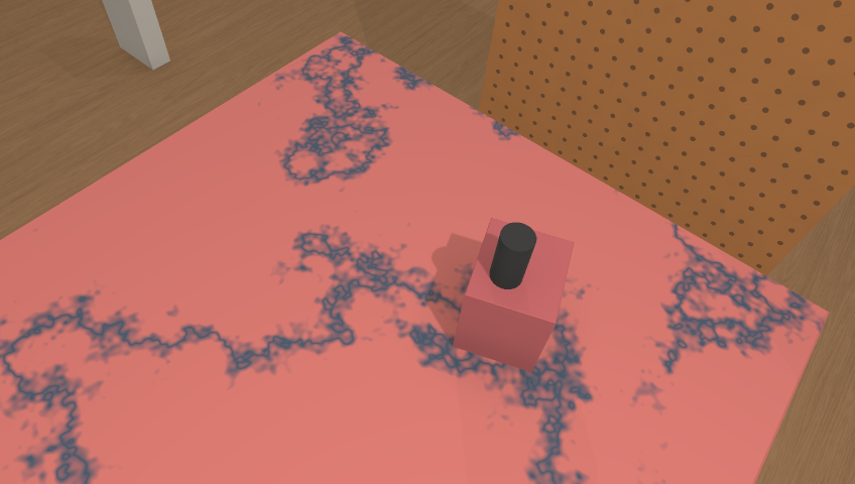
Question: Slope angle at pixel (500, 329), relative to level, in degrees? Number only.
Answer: 90

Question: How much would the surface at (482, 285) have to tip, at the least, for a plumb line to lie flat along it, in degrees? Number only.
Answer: 90

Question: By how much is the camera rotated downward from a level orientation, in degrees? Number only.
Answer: 53

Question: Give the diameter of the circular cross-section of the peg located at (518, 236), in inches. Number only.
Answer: 0.8

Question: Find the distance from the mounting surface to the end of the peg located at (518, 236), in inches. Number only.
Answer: 1.5

